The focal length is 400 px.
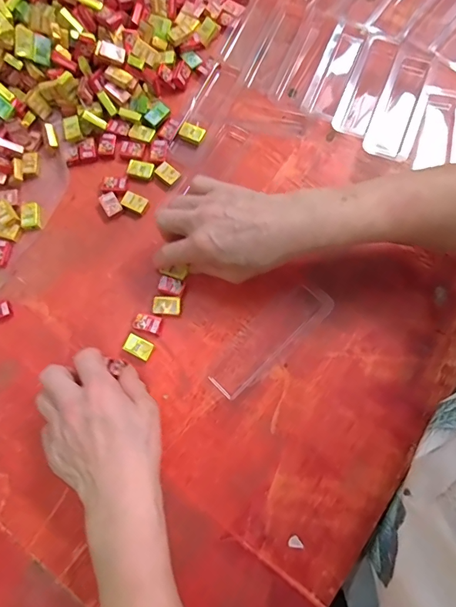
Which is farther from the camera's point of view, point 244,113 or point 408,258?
point 244,113

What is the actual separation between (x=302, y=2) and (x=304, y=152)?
0.670ft

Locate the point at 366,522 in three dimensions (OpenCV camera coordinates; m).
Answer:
(0.115, 0.182, 0.330)

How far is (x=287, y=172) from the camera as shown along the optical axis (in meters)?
0.417

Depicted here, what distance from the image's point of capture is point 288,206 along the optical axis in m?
0.322

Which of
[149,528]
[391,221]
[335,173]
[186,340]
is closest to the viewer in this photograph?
[149,528]

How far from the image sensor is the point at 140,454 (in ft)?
0.931

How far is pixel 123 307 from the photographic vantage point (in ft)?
1.254

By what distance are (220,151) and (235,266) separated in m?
0.167

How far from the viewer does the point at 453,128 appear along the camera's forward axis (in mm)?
428

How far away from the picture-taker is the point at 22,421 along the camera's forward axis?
35.8 centimetres

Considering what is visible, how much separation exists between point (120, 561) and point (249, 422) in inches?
5.66

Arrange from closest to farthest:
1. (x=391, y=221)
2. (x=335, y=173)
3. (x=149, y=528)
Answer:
(x=149, y=528), (x=391, y=221), (x=335, y=173)

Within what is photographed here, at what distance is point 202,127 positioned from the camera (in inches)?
16.81

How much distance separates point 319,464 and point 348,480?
2.7cm

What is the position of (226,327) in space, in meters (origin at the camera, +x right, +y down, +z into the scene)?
(-0.001, 0.023, 0.374)

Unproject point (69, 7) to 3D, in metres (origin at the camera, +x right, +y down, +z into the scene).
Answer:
(-0.168, -0.313, 0.420)

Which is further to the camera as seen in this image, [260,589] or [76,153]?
[76,153]

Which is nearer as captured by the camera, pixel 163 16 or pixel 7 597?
pixel 7 597

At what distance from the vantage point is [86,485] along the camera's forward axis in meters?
0.276

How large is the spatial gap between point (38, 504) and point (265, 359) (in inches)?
9.10

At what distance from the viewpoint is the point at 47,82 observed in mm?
412

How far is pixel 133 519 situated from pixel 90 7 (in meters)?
0.491
